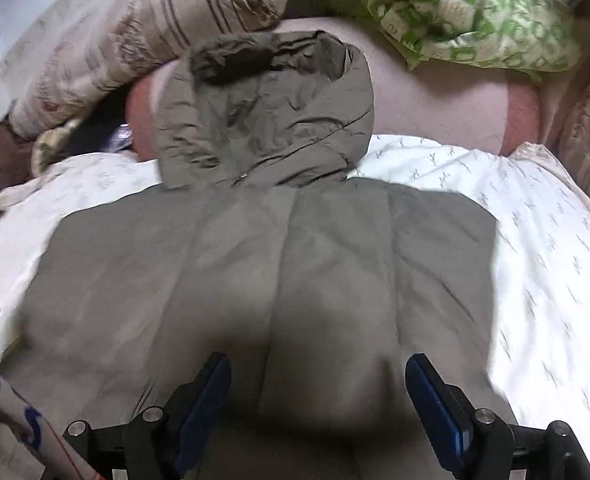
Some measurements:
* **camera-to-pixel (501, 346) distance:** 0.17 m
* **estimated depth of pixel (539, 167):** 0.35 m
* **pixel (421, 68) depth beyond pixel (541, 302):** 0.17 m
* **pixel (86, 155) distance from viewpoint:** 0.52 m
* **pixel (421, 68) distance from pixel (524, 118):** 0.22 m
